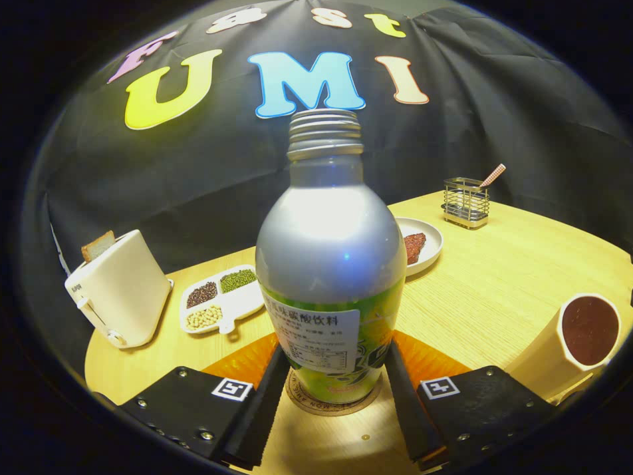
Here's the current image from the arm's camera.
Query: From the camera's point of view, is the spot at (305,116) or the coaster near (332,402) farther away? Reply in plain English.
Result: The more distant is the coaster near (332,402).
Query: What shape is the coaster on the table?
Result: The coaster is round.
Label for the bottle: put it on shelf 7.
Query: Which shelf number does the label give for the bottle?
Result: The label says the bottle goes on shelf 7.
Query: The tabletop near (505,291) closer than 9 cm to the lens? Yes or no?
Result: No.
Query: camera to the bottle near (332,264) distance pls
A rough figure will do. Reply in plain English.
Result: The depth is 7 cm.
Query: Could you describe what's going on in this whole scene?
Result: A gripper with black fingers is positioned around a silver and green bottle. Around it are a white toaster with bread in it, a divided dish of beans or similar small items, a plate of food and a wire holder. Colourful letters are fixed to the dark cloth at the back.
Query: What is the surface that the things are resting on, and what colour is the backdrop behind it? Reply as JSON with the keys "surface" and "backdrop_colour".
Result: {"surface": "light wooden table", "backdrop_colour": "black"}
